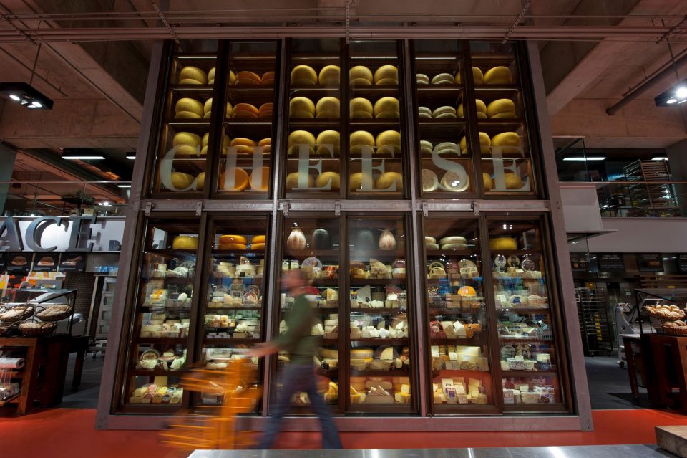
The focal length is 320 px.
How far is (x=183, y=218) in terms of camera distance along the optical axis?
179 inches

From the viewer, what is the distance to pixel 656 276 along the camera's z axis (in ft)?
28.3

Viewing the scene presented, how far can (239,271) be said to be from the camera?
4.45 meters

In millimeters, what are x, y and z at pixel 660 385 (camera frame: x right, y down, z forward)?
(4433, 2179, 4508)

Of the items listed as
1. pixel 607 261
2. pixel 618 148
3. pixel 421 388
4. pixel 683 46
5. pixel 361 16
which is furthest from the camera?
pixel 618 148

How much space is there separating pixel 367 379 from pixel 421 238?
1949 millimetres

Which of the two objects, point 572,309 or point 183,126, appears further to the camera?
point 183,126

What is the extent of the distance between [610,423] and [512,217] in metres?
2.77

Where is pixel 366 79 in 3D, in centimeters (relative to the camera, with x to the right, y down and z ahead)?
(36, -237, 514)

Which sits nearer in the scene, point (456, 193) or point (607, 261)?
point (456, 193)

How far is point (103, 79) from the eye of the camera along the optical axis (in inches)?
235

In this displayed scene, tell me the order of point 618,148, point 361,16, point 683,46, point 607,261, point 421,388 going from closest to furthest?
1. point 421,388
2. point 361,16
3. point 683,46
4. point 607,261
5. point 618,148

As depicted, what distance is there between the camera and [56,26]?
4867mm

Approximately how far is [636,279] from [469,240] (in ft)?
24.1

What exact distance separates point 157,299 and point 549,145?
593 centimetres

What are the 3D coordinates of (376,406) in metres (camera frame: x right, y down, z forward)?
(0.40, 2.16, 3.93)

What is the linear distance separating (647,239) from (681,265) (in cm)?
133

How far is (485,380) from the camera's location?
4113 millimetres

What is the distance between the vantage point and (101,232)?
8.55 m

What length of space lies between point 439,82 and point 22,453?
6.73 metres

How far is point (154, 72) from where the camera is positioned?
494 centimetres

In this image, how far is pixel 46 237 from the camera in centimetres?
848

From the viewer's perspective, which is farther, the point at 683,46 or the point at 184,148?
the point at 683,46
